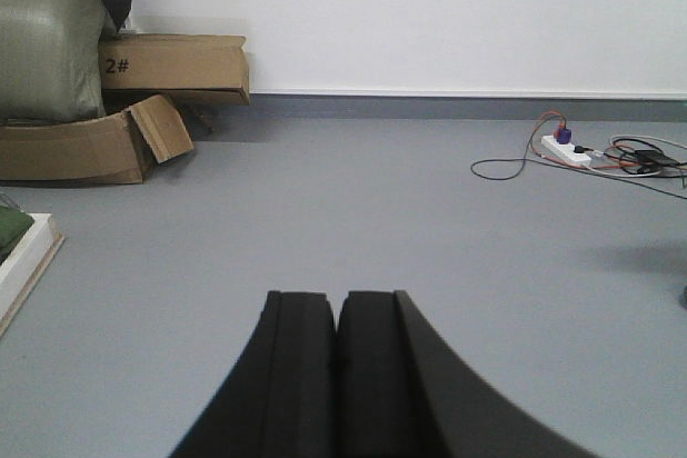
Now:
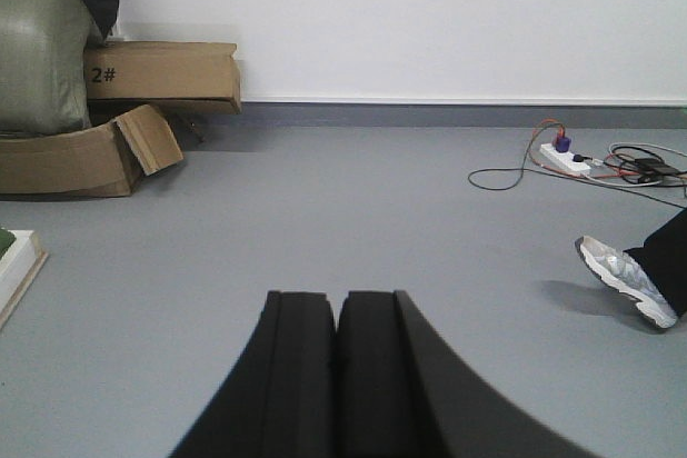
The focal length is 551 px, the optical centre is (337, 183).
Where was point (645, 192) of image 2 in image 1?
[644, 183]
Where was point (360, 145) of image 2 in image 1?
[366, 136]
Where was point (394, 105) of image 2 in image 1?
[399, 97]
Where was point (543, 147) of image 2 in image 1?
[544, 138]
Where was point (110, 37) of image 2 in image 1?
[123, 29]
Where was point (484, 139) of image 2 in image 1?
[487, 131]
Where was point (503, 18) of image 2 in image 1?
[506, 12]
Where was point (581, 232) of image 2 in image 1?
[581, 222]
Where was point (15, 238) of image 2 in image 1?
[33, 220]
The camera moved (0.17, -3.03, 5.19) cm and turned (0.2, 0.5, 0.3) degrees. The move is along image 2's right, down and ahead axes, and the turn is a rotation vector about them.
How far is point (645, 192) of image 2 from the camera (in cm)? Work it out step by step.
Match in image 1: (644, 183)
Lens distortion: small
With the camera's turn undone = (644, 183) rotated by (-0.2, -0.5, -0.3) degrees = (638, 183)
Disparity in y = 183 - 192 = -9 px, too small to triangulate
Depth by eye: about 192.0 cm
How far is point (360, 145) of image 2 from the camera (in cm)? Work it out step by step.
Match in image 1: (366, 136)
Lens distortion: small
With the camera's turn undone = (366, 136) rotated by (-0.2, -0.5, -0.3) degrees = (361, 138)
Disparity in y = 138 - 145 = -7 px, too small to triangulate
Depth by eye: about 218.2 cm
